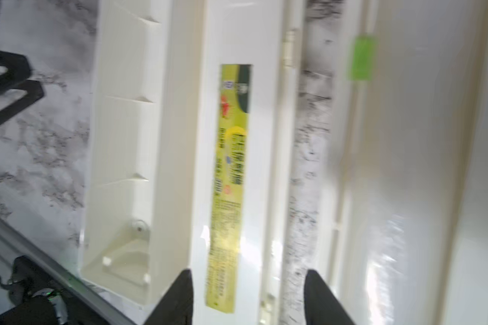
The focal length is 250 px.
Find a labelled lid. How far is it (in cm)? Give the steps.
Pixel: (238, 142)
Opposite edges: (195, 169), (290, 177)
Span in the image = √((290 − 195)² + (177 − 169)²) = 95 px
Real span ≈ 8.7 cm
Depth = focal length × real span ÷ span in the image = 250 × 8.7 ÷ 95 = 22.9 cm
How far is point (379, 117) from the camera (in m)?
0.147
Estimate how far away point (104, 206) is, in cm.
24.1
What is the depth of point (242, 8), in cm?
22.3
